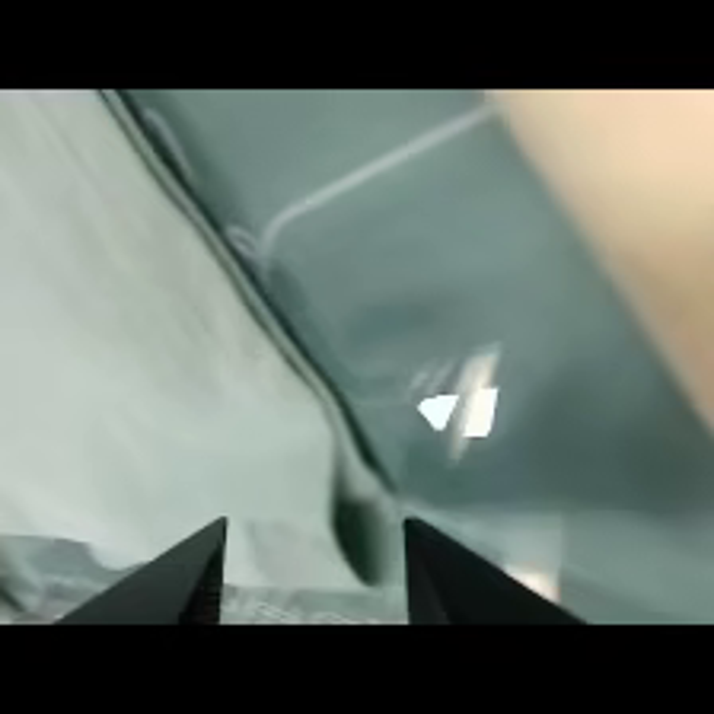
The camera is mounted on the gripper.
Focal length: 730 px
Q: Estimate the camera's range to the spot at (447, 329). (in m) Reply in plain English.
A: Looking through the camera, the spot at (447, 329) is about 0.141 m away.
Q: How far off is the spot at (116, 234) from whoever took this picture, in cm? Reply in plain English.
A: The z-distance from the camera to the spot at (116, 234) is 17.6 cm.
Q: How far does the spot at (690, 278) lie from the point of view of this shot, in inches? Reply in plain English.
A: In camera coordinates, the spot at (690, 278) has a depth of 4.3 in.
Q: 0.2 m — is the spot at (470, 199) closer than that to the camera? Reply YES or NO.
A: YES.
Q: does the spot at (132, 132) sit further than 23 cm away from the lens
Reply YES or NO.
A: NO.
